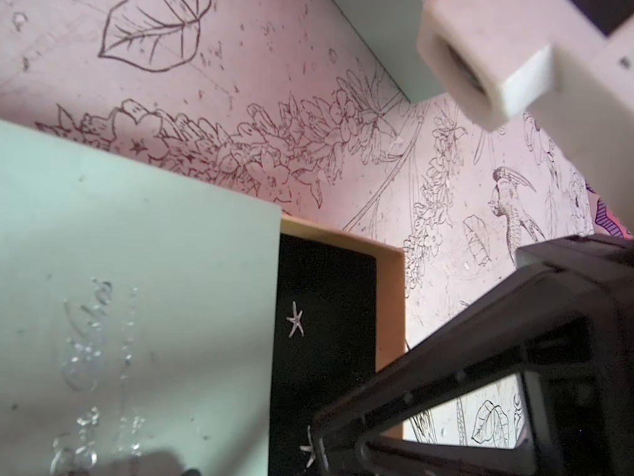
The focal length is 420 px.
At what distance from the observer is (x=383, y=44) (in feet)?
0.744

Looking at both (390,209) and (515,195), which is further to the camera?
(515,195)

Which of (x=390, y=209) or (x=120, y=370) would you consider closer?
(x=120, y=370)

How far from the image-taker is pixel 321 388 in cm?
14.9

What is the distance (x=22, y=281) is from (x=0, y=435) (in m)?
0.025

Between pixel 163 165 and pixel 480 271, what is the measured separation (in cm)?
24.6

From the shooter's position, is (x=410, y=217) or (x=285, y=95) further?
(x=410, y=217)

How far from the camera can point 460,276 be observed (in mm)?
286

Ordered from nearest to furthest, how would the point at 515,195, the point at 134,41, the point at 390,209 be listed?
1. the point at 134,41
2. the point at 390,209
3. the point at 515,195

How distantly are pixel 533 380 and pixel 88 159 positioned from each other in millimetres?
109

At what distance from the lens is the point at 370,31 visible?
222 millimetres

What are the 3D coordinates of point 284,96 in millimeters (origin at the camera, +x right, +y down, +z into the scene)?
(-14, -56, 181)

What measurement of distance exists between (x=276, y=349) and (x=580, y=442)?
8.4 cm

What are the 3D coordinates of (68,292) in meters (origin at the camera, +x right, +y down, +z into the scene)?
(-0.049, 0.010, 0.082)

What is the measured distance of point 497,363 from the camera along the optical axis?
0.320 feet

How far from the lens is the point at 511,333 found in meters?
0.095

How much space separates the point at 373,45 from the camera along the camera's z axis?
228mm

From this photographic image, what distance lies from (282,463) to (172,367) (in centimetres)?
5.9

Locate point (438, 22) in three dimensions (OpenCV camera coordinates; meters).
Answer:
(0.026, -0.044, 0.095)

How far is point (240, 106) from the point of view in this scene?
0.536 feet

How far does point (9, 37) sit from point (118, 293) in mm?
74

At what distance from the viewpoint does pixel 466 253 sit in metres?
0.295

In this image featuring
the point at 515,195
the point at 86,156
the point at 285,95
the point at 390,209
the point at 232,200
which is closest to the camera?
the point at 86,156
